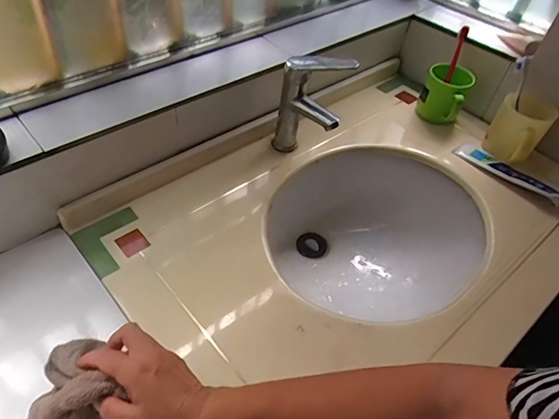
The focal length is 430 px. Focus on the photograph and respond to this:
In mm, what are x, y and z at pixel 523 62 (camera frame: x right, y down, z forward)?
(449, -271, 827)

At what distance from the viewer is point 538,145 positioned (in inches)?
33.79

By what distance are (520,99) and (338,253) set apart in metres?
0.41

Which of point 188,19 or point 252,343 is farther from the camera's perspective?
point 188,19

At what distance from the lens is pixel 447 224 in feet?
2.79

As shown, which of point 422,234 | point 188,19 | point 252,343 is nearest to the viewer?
point 252,343

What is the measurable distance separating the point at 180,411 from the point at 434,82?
0.75 m

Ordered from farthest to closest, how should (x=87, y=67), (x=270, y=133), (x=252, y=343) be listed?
1. (x=270, y=133)
2. (x=87, y=67)
3. (x=252, y=343)

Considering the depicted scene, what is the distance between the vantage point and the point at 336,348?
0.54 m

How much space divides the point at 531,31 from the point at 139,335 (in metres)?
0.92

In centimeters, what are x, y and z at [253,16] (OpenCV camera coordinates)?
(-4.7, -34.6, 76.5)

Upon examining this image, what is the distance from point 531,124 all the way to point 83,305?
39.21 inches

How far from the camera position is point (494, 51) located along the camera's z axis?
0.89 meters

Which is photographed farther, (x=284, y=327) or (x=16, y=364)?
(x=16, y=364)

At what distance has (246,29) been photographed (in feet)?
2.54

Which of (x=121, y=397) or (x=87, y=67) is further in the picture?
(x=87, y=67)

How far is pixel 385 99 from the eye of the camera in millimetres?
993

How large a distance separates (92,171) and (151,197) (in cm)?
27.4

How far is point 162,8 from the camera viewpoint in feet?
2.12

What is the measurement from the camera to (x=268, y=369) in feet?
1.70

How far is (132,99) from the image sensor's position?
69.2cm

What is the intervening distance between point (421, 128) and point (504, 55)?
201 millimetres

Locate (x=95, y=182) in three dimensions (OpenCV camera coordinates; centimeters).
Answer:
(-30.3, -4.4, 68.5)
